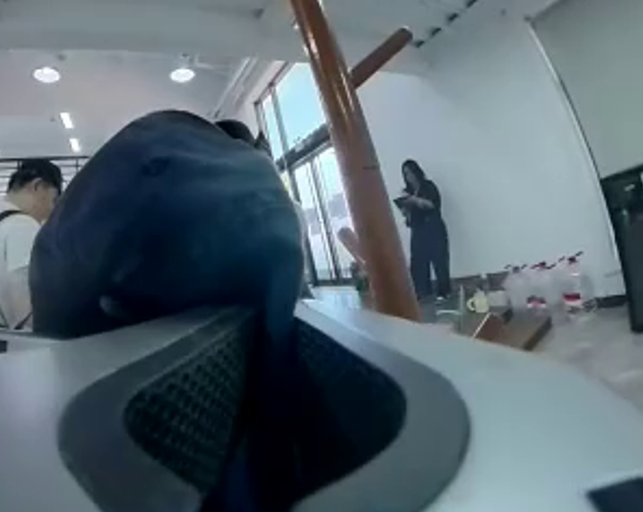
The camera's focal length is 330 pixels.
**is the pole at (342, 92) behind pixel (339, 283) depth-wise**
no

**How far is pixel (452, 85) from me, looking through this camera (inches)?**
Somewhere near 123.0 inches.

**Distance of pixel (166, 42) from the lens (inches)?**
About 68.9 inches.

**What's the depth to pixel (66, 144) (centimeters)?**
The depth is 536.4 centimeters.

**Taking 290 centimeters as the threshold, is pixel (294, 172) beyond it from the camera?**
yes

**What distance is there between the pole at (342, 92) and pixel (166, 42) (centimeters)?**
approx 224.6 centimeters

